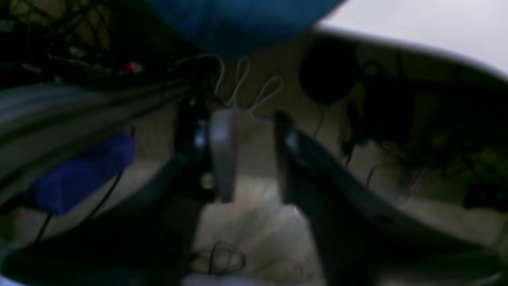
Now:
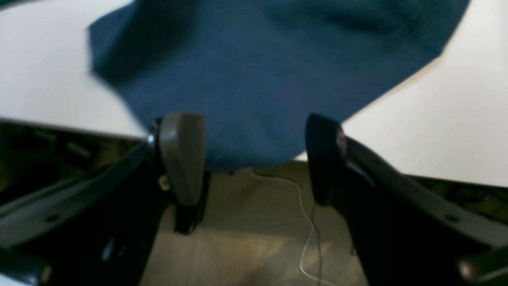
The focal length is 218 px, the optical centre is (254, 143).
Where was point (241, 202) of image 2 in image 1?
[240, 147]
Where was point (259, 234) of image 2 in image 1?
[257, 178]
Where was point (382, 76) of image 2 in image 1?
out of view
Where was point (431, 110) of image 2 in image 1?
out of view
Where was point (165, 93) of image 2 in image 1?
out of view
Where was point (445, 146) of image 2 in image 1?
[503, 22]
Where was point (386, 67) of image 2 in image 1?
out of view
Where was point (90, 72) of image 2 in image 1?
out of view
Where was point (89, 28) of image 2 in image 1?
out of view
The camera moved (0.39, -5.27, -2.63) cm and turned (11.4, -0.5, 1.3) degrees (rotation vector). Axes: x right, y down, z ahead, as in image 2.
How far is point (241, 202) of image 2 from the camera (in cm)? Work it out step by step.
In image 1: (240, 147)
Lens distortion: small
Corrected for the turn = (240, 147) rotated by (-11.4, 0.5, -1.3) degrees = (242, 191)
Disparity in y = 191 - 202 = -11 px
Pixels from centre = 191 - 143 = 48 px
Depth = (focal length * move down - pixels from centre * move ahead) / disparity = (218 * (-5.27) - 48 * (-2.63)) / (-11) = (-1148.86 - (-126.24)) / (-11) = -1022.62 / (-11) = 93.0 cm
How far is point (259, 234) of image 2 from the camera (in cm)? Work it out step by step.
In image 1: (257, 178)
Lens distortion: small
Corrected for the turn = (257, 178) rotated by (-11.4, 0.5, -1.3) degrees = (260, 224)
Disparity in y = 224 - 234 = -10 px
Pixels from centre = 224 - 143 = 81 px
Depth = (focal length * move down - pixels from centre * move ahead) / disparity = (218 * (-5.27) - 81 * (-2.63)) / (-10) = (-1148.86 - (-213.03)) / (-10) = -935.83 / (-10) = 93.6 cm
